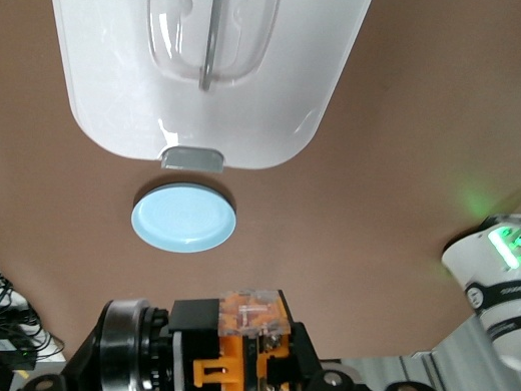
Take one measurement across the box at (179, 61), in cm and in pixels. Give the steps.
True span ≈ 24.5 cm
Opposite edges: (62, 61), (346, 61)
Apparent span = 346 − 62 = 284 px
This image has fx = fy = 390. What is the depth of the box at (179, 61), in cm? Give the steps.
Distance from the camera = focal length × true span ÷ apparent span = 390 × 24.5 ÷ 284 = 33.6 cm
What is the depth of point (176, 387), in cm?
11.9
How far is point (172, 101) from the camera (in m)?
0.36
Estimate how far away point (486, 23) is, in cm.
47.2
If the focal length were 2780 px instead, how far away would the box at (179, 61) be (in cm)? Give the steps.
Distance from the camera = focal length × true span ÷ apparent span = 2780 × 24.5 ÷ 284 = 239.8 cm
